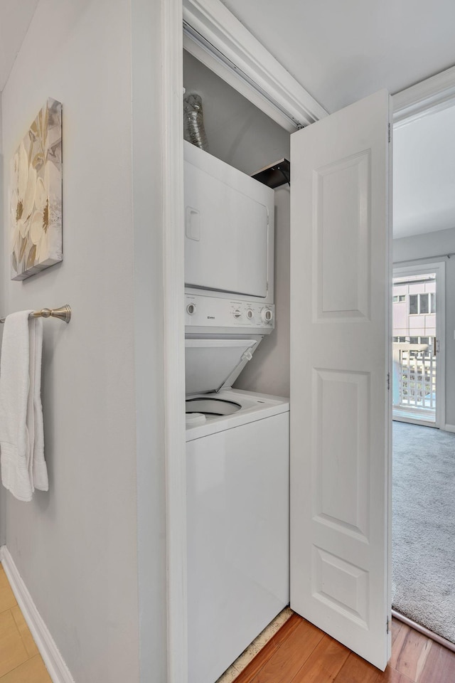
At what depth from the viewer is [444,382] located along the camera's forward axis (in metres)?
4.56

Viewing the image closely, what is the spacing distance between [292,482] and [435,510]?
1.61 m

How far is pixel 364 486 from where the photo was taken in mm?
1284

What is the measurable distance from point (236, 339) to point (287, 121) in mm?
992

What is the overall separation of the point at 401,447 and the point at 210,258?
12.0 ft

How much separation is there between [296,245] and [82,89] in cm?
93

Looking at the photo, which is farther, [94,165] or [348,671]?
[348,671]

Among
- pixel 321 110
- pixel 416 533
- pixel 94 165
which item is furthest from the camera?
pixel 416 533

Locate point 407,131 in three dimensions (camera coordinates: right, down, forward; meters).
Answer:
(1.23, -1.44, 2.32)

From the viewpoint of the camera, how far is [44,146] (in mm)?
1168

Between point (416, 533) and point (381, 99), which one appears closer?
point (381, 99)

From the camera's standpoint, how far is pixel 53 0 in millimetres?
1178

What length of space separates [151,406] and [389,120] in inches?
51.0

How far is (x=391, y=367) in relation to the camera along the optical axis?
1234mm

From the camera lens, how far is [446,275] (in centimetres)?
450

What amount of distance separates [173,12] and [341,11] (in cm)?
58

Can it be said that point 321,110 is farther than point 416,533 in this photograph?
No

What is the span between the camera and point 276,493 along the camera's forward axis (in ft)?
4.66

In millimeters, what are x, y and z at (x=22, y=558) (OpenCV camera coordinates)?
(-961, 1018, 1584)

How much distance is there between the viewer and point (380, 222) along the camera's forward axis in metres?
1.22

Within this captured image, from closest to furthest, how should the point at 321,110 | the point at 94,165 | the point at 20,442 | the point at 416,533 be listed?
the point at 94,165, the point at 20,442, the point at 321,110, the point at 416,533

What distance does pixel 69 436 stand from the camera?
1163 millimetres

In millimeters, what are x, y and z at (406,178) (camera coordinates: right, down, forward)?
(1614, -1466, 3051)
